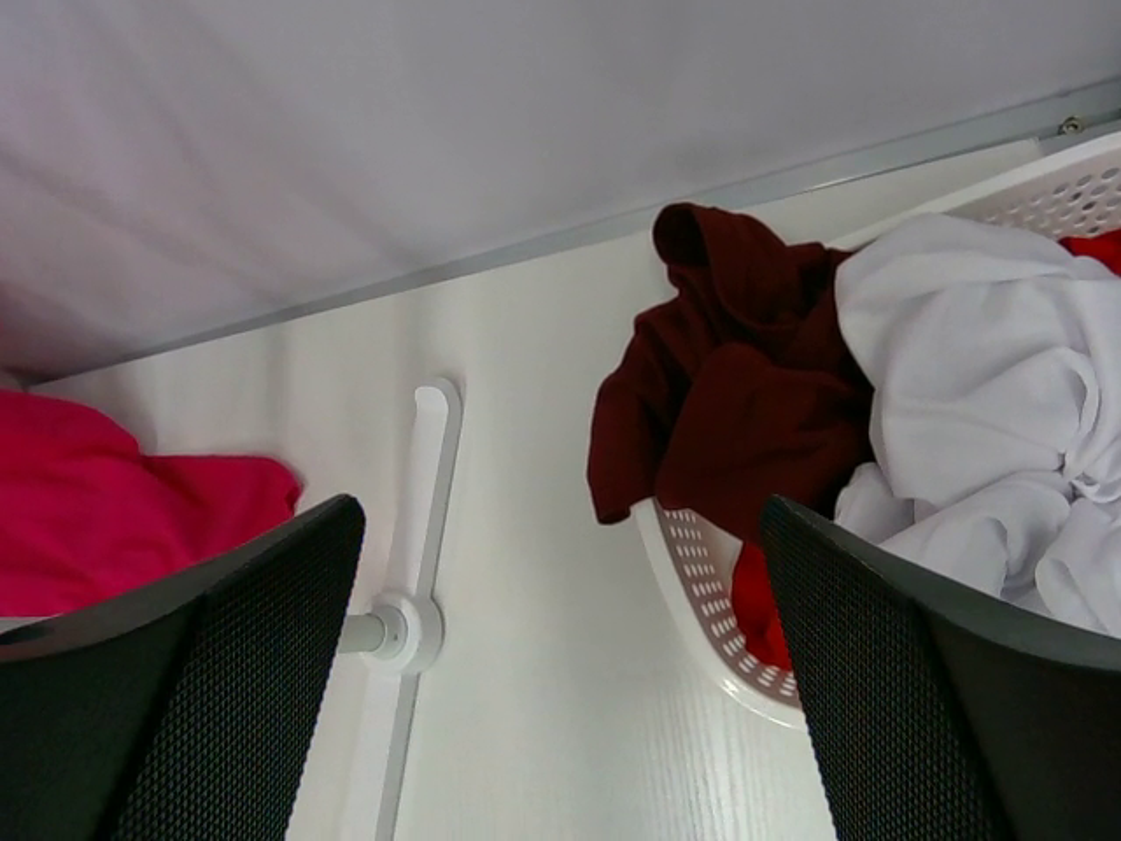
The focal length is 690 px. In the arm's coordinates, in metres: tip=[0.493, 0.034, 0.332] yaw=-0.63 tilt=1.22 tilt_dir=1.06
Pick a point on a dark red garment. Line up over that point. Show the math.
Dark red garment: pixel (733, 403)
Spot straight below the gripper: (730, 593)
Offset right in the picture ≈ 0.021 m
Offset up in the picture ≈ 0.080 m
Picture right, in the arm's axes = (cos(yaw), sin(yaw)) = (cos(-0.63), sin(-0.63)) = (0.808, -0.589)
Picture up, in the arm's axes = (-sin(yaw), cos(yaw)) = (0.589, 0.808)
Move = offset right × picture right + offset up × picture up = 0.021 × (0.808, -0.589) + 0.080 × (0.589, 0.808) = (0.064, 0.052) m
Target = tip + move = (0.493, 0.034) + (0.064, 0.052) = (0.557, 0.086) m
Length of the move = √(0.064² + 0.052²) = 0.082 m
Lined up before the move (within 0.02 m)? 0.082 ≥ 0.02, so no
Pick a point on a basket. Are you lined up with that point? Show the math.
Basket: pixel (1064, 193)
Spot straight below the gripper: (730, 593)
Offset right in the picture ≈ 0.204 m
Offset up in the picture ≈ 0.204 m
Picture right, in the arm's axes = (cos(yaw), sin(yaw)) = (cos(-0.63), sin(-0.63)) = (0.808, -0.589)
Picture up, in the arm's axes = (-sin(yaw), cos(yaw)) = (0.589, 0.808)
Move = offset right × picture right + offset up × picture up = 0.204 × (0.808, -0.589) + 0.204 × (0.589, 0.808) = (0.285, 0.045) m
Target = tip + move = (0.493, 0.034) + (0.285, 0.045) = (0.778, 0.079) m
Length of the move = √(0.285² + 0.045²) = 0.289 m
Lined up (within 0.02 m)? 0.289 ≥ 0.02, so no
